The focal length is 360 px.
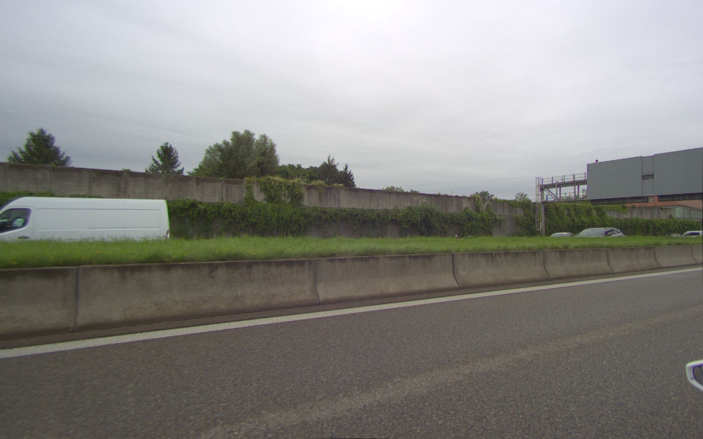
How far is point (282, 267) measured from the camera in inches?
251

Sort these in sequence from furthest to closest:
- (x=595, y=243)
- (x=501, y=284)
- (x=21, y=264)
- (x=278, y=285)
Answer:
1. (x=595, y=243)
2. (x=501, y=284)
3. (x=278, y=285)
4. (x=21, y=264)

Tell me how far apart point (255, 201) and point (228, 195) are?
2.55 m

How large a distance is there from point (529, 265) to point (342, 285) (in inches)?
233

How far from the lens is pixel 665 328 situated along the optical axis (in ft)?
17.4

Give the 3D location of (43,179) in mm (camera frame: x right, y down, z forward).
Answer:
(-23591, -3113, 27336)

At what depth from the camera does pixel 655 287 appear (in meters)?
8.69

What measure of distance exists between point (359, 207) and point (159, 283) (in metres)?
35.5

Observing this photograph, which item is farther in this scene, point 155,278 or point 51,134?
point 51,134

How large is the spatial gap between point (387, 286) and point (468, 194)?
46.7m

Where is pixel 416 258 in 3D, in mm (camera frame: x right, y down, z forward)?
(1381, 782, 7975)

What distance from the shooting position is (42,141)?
39872mm

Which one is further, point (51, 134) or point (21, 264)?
point (51, 134)

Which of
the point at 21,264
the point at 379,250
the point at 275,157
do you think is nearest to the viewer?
the point at 21,264

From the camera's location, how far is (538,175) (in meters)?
57.5

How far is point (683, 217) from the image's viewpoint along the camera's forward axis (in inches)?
2791

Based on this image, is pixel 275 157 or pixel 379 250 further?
pixel 275 157

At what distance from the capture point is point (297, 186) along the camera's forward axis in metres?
37.0

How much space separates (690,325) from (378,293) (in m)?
4.81

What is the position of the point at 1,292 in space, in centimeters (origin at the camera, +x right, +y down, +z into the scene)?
(-438, 84, 447)

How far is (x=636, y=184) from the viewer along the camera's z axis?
1820 inches

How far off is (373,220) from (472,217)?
16208 millimetres

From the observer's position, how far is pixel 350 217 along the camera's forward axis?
4055 cm
